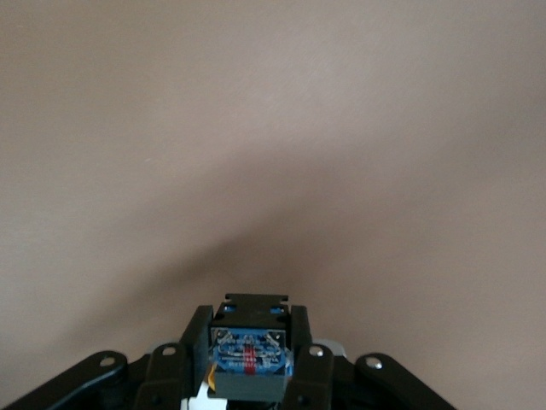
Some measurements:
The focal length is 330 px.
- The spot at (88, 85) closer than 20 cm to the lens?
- no
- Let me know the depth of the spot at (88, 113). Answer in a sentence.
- The estimated depth of the spot at (88, 113) from the camera is 30.2 cm.
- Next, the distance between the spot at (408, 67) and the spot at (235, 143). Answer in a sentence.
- The Euclidean distance from the spot at (408, 67) to the spot at (235, 143) measures 16.6 cm.
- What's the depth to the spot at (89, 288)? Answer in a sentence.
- In camera coordinates, the spot at (89, 288) has a depth of 33.9 cm.
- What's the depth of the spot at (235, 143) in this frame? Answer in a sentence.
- The picture puts the spot at (235, 143) at a depth of 30.4 cm.
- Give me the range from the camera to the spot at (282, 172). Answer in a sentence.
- In camera coordinates, the spot at (282, 172) has a depth of 30.8 cm.
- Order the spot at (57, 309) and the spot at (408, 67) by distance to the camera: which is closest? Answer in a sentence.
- Looking at the spot at (57, 309) and the spot at (408, 67), what sits nearer the lens is the spot at (408, 67).
